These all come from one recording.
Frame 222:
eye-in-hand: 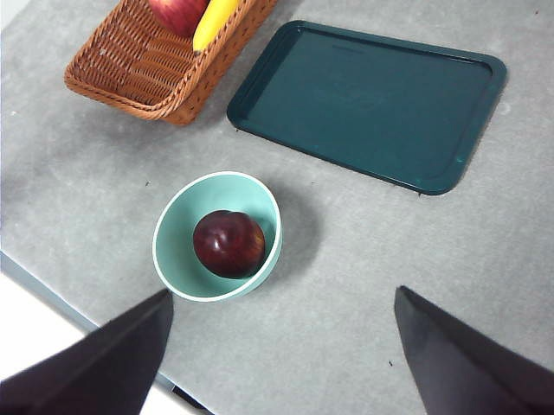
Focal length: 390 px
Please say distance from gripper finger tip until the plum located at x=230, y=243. roughly 208 mm
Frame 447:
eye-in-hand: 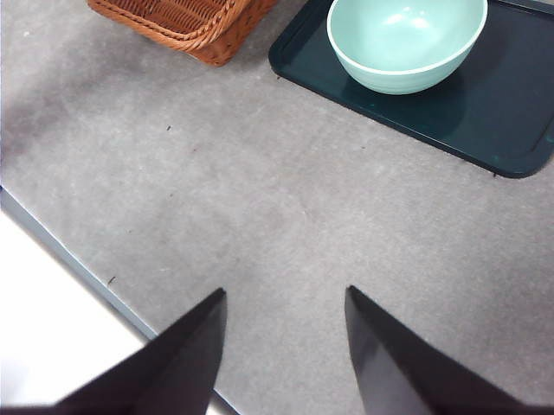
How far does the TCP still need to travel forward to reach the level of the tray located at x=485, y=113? Roughly 219 mm.
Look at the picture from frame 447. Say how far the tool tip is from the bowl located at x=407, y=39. Approximately 321 mm.
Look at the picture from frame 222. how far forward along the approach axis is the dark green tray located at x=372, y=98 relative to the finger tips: Roughly 323 mm ahead of the tips.
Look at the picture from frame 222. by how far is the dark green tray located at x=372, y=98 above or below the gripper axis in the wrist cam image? 29 mm up.
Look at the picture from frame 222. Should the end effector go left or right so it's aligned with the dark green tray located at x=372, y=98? Right, that's it.
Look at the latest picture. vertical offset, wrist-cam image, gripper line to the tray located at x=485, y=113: Shift 27 mm up to line up.
